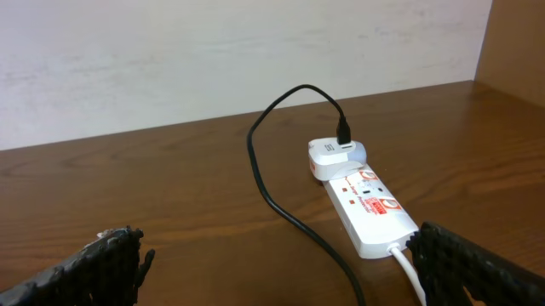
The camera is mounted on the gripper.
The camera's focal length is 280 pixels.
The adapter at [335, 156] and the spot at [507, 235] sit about 0.19 m from each other.
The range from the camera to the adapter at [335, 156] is 0.34 m.
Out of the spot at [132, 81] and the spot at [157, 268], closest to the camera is the spot at [157, 268].
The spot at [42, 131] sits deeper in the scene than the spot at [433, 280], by 0.49 m.
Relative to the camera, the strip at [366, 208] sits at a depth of 0.30 m.
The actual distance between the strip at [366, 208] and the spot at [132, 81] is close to 0.50 m.
